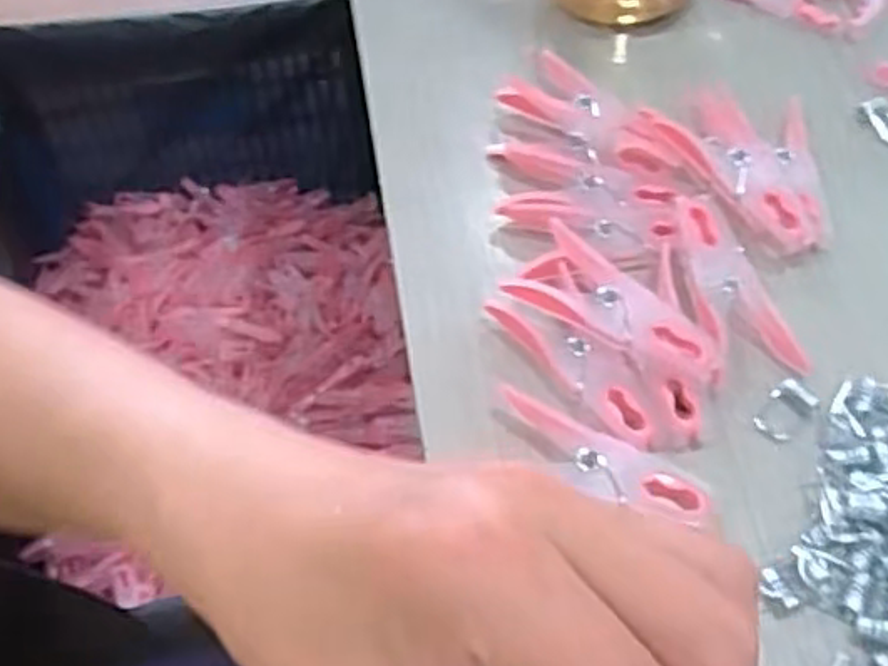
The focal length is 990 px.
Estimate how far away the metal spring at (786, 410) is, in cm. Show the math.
Edges: (757, 433), (808, 385)
Real size ≈ 2.4 cm
Size in pixels = sqrt((808 - 757)^2 + (433 - 385)^2) = 70 px
Distance = focal length * real size / size in pixels = 990 * 2.4 / 70 = 33.9 cm
